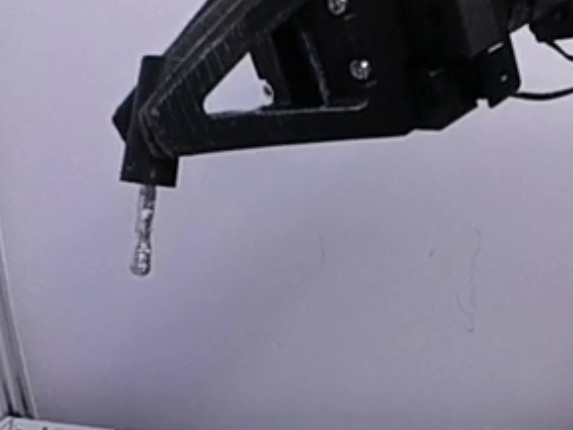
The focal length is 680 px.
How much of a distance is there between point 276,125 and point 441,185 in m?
0.471

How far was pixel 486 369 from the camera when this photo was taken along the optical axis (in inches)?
25.79

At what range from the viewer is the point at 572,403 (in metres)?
0.636

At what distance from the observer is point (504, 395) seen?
0.655 m

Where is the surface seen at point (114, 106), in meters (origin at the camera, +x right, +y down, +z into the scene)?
(-0.188, -0.118, 0.715)

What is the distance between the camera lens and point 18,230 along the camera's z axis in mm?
781

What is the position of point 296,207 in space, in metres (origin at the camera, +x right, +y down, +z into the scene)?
(0.010, -0.008, 0.678)

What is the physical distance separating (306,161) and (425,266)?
157 mm

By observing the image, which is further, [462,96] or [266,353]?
[266,353]

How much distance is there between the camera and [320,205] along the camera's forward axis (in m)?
0.671

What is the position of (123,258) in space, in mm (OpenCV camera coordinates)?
(-183, 46, 745)

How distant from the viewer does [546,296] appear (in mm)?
625

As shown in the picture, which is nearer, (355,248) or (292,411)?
(355,248)

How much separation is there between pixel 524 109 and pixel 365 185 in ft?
0.556

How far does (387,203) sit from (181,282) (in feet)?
0.794

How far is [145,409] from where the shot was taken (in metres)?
0.777

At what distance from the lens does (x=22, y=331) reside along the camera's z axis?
81.0cm

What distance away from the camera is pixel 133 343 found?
2.505 ft

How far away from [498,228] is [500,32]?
465mm

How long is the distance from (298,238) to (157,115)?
1.689 ft

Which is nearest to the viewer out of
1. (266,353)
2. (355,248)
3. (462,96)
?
(462,96)

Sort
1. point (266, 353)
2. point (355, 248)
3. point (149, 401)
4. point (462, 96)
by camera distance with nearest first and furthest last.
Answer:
point (462, 96)
point (355, 248)
point (266, 353)
point (149, 401)

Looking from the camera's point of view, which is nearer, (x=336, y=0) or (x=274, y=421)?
(x=336, y=0)
